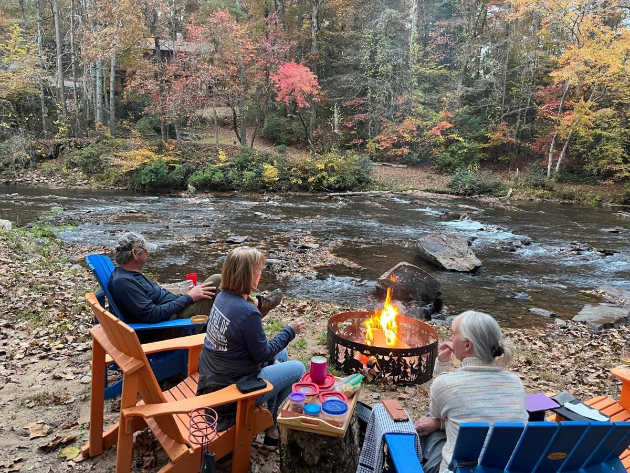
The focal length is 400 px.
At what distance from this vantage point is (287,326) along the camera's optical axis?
2.93 metres

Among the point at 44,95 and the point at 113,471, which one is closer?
the point at 113,471

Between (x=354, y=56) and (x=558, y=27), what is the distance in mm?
12886

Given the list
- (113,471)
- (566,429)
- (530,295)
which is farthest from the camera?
(530,295)

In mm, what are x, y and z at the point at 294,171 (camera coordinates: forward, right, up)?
(22203, -1109, 3585)

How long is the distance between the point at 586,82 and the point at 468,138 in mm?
7687

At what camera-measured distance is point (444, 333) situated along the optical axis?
5.73 meters

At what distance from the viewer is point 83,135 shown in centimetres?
2603

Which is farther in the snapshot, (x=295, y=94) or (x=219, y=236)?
(x=295, y=94)

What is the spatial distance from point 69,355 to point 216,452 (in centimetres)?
271

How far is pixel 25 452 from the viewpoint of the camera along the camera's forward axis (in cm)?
276

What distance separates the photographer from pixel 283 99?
27.4 m

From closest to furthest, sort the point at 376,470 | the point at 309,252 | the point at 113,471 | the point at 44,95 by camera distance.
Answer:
the point at 376,470, the point at 113,471, the point at 309,252, the point at 44,95

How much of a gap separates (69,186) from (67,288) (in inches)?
680

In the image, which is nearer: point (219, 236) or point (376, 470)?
point (376, 470)

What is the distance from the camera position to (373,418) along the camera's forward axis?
2363 mm

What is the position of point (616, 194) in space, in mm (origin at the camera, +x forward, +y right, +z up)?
(22250, 16579, 2294)

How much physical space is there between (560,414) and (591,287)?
7707 mm

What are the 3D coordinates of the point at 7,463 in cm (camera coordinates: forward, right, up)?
(263, -200, -147)

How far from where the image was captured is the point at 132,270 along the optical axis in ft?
11.8

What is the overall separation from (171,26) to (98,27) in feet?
15.1

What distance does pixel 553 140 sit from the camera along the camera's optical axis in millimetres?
24719

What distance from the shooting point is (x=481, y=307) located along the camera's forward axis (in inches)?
285
